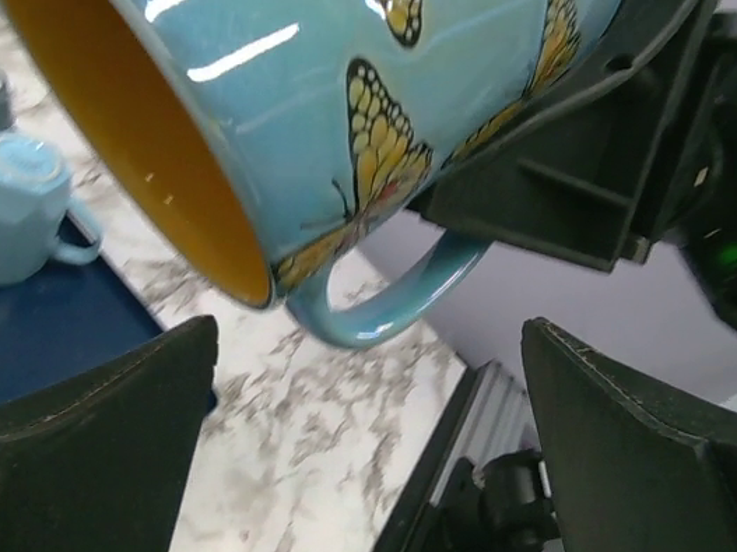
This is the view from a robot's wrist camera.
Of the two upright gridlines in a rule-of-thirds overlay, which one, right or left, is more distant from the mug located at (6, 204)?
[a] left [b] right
b
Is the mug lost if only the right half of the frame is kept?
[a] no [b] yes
b
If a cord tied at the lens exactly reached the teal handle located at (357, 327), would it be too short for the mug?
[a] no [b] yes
b
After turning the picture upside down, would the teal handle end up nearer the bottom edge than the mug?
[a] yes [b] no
b
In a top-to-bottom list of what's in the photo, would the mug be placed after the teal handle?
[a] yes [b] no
b
